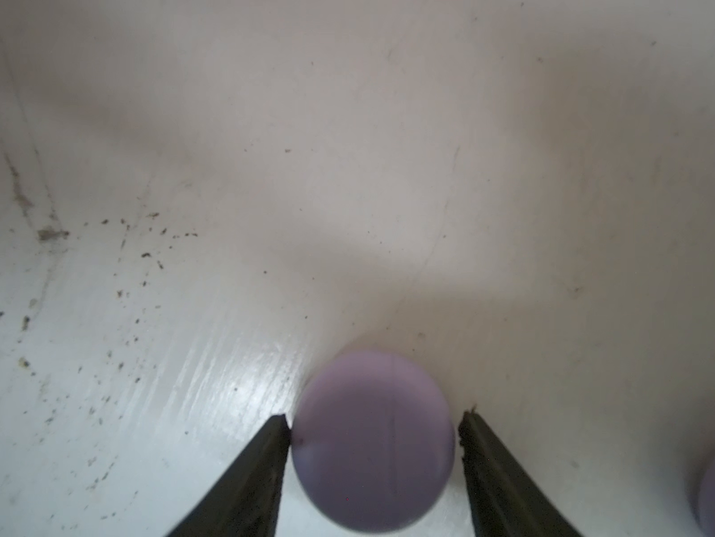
In the real scene, the spot at pixel <44, 113> and the spot at pixel <65, 310> are separated by 6.7 centimeters, point to point.
Between the spot at pixel <202, 202> and the spot at pixel <527, 458>, the distance is 14.0 centimeters.
The z-distance from the camera to the spot at pixel <65, 310> is 11.5 centimeters.
Along the camera's viewing axis, the spot at pixel <202, 202> is 10.9 centimeters out.
The camera's distance to the spot at pixel <225, 313> comes out to 10.9 centimeters.
The distance separating the spot at pixel <241, 345> and the spot at pixel <225, 313> is roughly 1.2 centimeters.
